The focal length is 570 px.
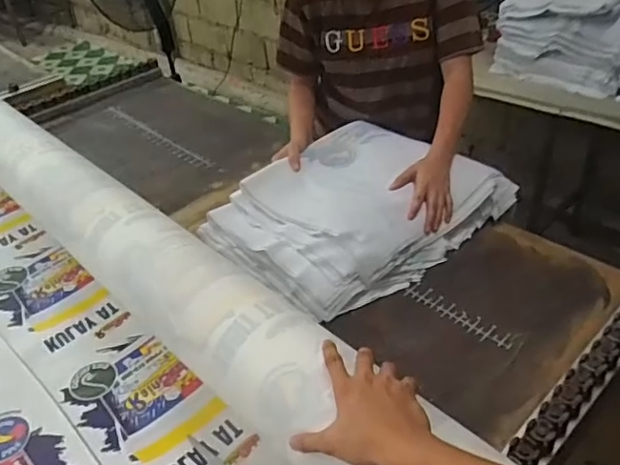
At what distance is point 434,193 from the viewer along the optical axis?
1.14 meters

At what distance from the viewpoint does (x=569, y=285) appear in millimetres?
1006

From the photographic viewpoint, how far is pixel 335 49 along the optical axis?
53.40 inches

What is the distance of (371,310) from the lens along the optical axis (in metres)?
1.02

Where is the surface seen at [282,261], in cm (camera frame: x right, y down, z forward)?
(-5.1, 5.4, 105.5)

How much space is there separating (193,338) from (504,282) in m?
0.59

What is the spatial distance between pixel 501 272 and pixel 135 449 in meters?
0.70

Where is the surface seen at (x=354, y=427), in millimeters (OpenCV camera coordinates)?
(44, 192, 567)

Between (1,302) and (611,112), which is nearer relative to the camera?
(1,302)

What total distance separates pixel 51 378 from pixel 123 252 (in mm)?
237

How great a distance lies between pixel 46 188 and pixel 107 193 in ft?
0.49

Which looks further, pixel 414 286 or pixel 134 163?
pixel 134 163

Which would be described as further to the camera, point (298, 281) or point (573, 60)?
point (573, 60)

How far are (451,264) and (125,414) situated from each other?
652mm

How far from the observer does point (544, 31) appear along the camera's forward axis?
1.95 metres

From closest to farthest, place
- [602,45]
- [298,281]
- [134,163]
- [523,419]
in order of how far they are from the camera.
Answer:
[523,419] < [298,281] < [134,163] < [602,45]

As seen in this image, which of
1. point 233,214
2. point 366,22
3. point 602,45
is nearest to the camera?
point 233,214

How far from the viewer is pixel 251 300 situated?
0.76 meters

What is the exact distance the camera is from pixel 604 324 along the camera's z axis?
0.91 metres

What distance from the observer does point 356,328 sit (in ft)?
3.27

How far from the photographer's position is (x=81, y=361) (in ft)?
3.06

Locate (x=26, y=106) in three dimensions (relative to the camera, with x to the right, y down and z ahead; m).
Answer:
(-0.888, -0.395, 1.760)

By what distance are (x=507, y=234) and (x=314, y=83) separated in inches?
23.80
